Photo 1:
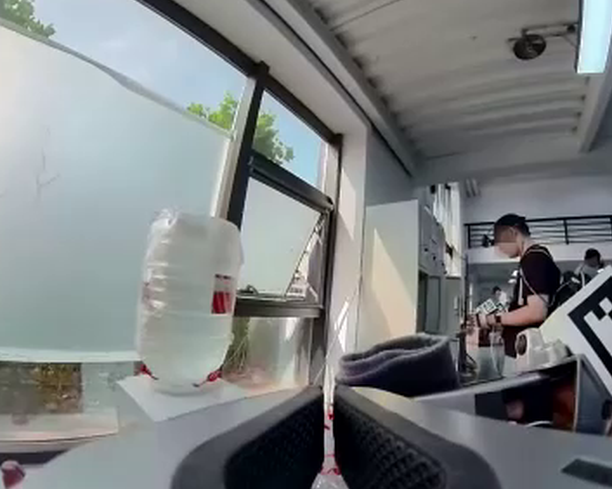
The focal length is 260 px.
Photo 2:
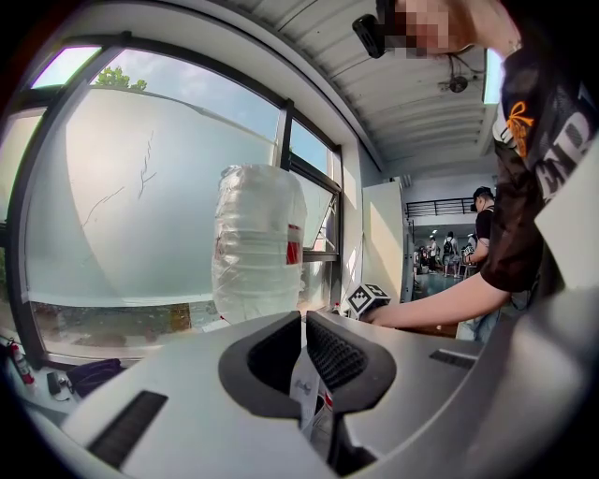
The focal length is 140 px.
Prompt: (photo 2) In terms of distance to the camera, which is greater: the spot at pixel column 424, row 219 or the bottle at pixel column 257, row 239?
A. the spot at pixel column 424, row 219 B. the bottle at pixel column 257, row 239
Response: A.

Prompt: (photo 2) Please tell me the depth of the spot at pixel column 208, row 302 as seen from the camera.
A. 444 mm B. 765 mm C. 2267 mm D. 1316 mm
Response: B.

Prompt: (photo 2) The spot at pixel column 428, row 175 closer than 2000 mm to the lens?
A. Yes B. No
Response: B.

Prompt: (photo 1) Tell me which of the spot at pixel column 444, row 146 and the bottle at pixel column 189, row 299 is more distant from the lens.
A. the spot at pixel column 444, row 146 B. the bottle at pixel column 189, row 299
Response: A.

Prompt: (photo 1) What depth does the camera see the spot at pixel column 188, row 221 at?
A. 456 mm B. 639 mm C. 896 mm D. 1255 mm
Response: B.

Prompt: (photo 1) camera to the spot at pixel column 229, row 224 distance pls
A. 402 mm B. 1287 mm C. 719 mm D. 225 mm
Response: C.

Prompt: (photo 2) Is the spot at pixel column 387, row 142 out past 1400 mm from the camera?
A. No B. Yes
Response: B.

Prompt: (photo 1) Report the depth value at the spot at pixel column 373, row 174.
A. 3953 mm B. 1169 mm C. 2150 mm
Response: C.

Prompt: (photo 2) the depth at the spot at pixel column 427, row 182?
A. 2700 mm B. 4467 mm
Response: B.

